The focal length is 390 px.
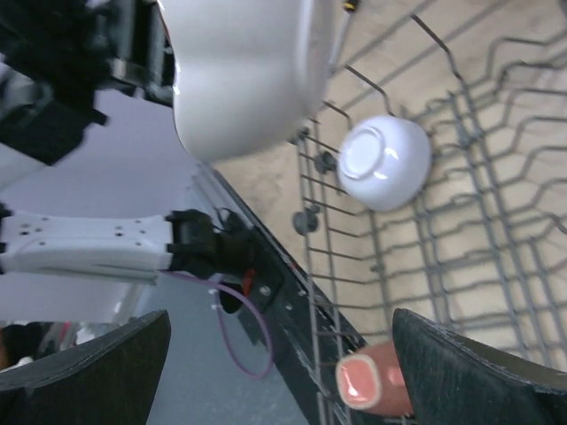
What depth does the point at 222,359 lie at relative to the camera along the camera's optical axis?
63.3 centimetres

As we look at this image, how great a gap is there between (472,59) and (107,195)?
67.2 cm

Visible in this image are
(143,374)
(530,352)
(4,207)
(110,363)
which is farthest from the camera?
(4,207)

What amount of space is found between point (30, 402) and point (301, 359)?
0.471m

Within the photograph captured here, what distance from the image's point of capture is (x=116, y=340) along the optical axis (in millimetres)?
100

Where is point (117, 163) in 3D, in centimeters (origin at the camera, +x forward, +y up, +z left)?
(74.5, 9.5, 32.3)

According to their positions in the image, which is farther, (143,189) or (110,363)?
(143,189)

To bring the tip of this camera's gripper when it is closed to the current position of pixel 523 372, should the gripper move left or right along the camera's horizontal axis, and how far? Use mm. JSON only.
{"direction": "right", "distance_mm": 50}

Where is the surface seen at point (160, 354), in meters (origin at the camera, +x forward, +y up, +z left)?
(0.132, -0.049, 0.043)

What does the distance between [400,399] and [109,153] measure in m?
0.651

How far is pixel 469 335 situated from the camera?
1.161 feet

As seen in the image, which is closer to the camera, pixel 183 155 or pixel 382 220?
pixel 382 220

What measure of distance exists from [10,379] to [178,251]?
456 millimetres

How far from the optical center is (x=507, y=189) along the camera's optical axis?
355 mm

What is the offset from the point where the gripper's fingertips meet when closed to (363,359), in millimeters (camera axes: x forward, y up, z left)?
(179, -88, -70)

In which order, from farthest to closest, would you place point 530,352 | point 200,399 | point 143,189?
point 143,189
point 200,399
point 530,352

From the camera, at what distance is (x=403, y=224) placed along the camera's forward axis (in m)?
0.433

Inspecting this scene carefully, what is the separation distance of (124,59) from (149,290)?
0.800 meters

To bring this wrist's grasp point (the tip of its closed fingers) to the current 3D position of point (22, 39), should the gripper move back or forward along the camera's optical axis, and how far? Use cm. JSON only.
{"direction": "forward", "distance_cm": 9.2}

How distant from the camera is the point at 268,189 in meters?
0.643

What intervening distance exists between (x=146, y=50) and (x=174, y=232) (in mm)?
348

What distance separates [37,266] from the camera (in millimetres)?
465

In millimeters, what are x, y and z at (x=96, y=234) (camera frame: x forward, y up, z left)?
(484, -28, 237)

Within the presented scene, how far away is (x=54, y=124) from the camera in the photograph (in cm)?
28.8

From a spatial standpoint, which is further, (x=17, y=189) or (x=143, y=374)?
(x=17, y=189)

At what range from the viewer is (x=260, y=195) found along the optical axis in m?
0.661

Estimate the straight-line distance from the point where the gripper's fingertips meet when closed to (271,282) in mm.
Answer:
432
